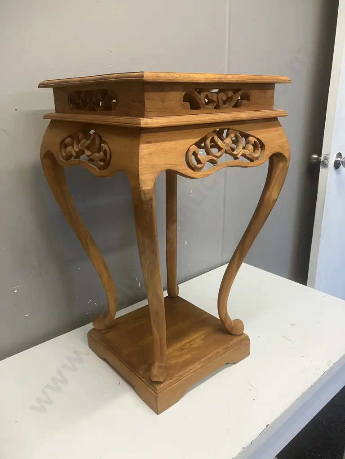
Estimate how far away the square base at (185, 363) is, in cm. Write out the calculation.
Edges: (143, 400), (246, 334)
True span ≈ 30.4 cm
Span in the image = √((246 - 143)² + (400 - 334)²) = 122 px
Focal length ≈ 370 px
Depth = focal length × true span / span in the image = 370 × 30.4 / 122 = 92.2 cm
